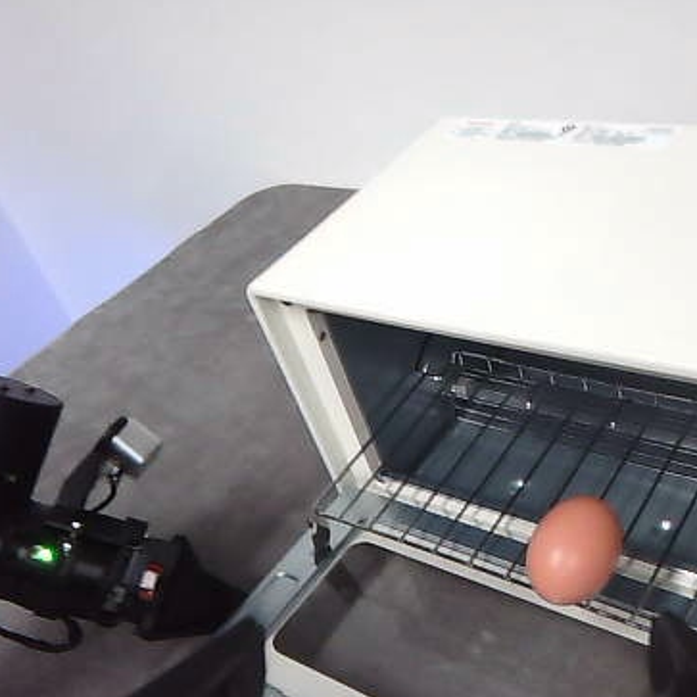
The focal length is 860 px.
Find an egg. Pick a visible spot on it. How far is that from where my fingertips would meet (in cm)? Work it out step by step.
Where the fingertips would meet: at (461, 642), depth: about 12.3 cm
Egg: at (578, 538), depth: about 43.3 cm
Ahead = object depth - fingertip depth = 43.3 - 12.3 = 31.0 cm
Right of the fingertips: about 6.1 cm
Down from the fingertips: about 2.2 cm
Distance = sqrt(ahead^2 + right^2 + down^2) = sqrt(31.0^2 + 6.1^2 + 2.2^2) = 31.7 cm
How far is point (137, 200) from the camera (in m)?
1.247
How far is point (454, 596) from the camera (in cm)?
54.6
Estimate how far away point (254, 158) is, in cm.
106.5
